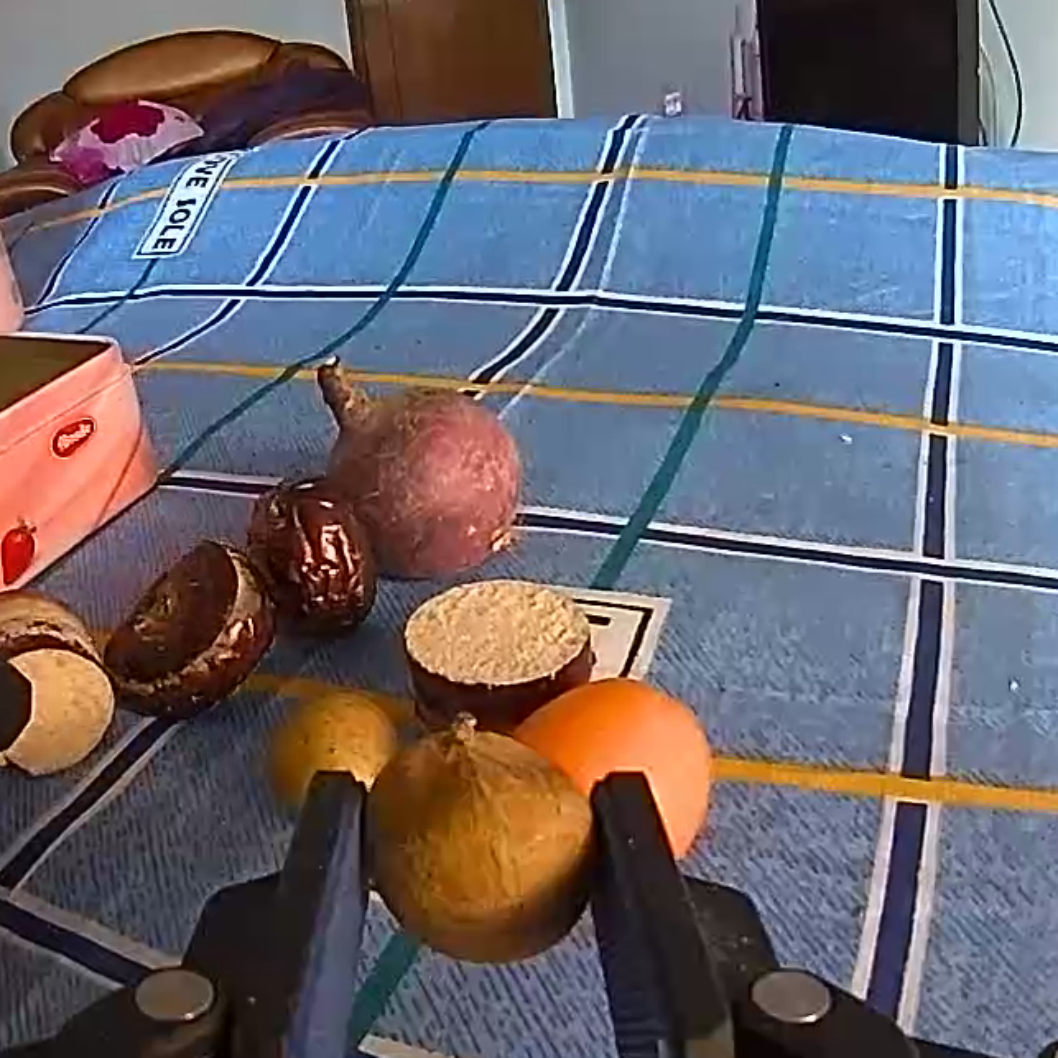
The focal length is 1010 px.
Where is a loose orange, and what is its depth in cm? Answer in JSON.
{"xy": [629, 734], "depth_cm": 15.7}
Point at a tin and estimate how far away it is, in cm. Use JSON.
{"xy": [64, 461], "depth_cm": 28.4}
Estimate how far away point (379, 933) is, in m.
0.163
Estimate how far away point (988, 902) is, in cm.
15.0
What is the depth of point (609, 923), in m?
0.099
